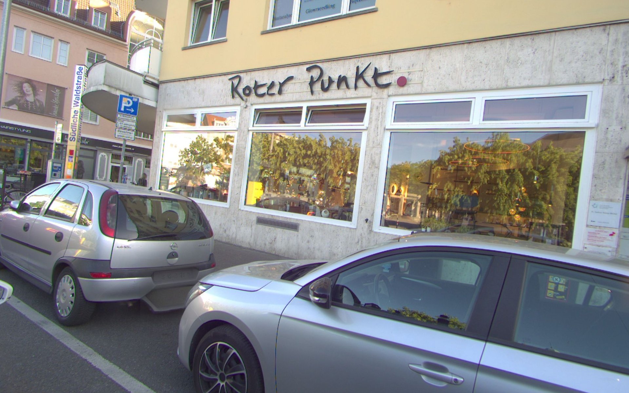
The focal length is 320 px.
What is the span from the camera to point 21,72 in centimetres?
2101

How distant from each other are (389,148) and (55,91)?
84.3 ft

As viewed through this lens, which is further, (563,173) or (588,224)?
(563,173)

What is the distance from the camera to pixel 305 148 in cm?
1718

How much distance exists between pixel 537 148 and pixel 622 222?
7.63 metres

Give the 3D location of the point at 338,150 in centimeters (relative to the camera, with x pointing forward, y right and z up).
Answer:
(1233, 85, 202)

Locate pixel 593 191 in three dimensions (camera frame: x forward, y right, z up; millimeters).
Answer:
(4740, 4062, 192)

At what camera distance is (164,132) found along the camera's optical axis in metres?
10.0

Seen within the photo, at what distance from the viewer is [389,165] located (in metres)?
6.62

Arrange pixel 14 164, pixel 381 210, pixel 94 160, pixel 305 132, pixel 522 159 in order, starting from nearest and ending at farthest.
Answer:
pixel 381 210, pixel 305 132, pixel 522 159, pixel 94 160, pixel 14 164

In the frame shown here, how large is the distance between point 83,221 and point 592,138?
680 centimetres

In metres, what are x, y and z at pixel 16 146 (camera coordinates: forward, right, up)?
(21.33, -19.74, 3.72)

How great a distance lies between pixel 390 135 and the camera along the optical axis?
20.9ft

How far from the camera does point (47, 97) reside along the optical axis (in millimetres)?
21908

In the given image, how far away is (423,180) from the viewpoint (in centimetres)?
1123

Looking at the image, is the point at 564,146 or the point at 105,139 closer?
the point at 564,146

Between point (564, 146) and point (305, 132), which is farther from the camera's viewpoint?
point (564, 146)

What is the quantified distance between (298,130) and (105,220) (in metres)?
4.88

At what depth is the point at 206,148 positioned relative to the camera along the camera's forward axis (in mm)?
11594

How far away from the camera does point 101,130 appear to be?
78.3ft

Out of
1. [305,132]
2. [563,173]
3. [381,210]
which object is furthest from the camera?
[563,173]

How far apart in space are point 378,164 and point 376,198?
0.66m

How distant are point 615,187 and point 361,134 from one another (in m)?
4.28
